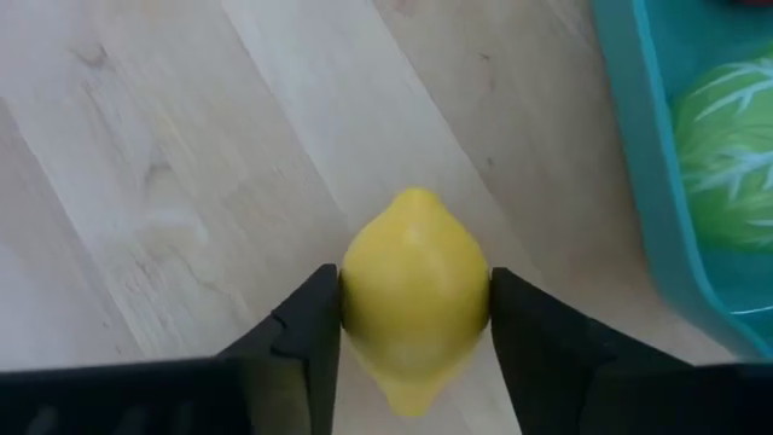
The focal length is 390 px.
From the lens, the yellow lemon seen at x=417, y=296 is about nine centimetres away.
